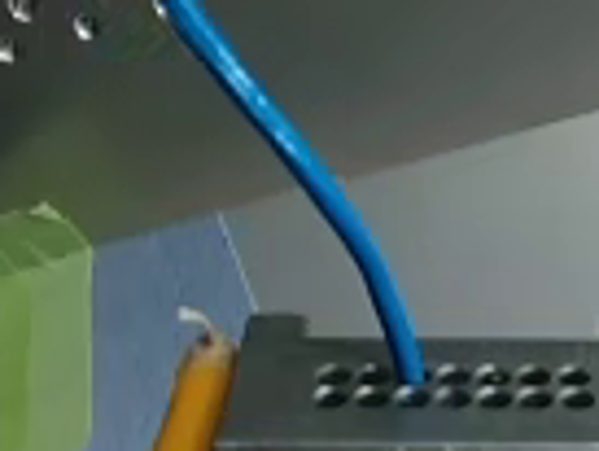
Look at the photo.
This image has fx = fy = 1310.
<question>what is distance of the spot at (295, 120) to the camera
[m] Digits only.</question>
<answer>0.338</answer>
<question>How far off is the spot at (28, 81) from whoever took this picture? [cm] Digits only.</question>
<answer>33.0</answer>
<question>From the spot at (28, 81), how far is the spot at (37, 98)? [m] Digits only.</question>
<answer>0.006</answer>
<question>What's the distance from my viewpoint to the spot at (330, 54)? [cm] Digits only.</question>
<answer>32.5</answer>
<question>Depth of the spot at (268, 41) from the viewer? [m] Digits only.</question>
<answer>0.322</answer>
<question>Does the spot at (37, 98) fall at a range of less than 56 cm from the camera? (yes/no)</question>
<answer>Yes</answer>
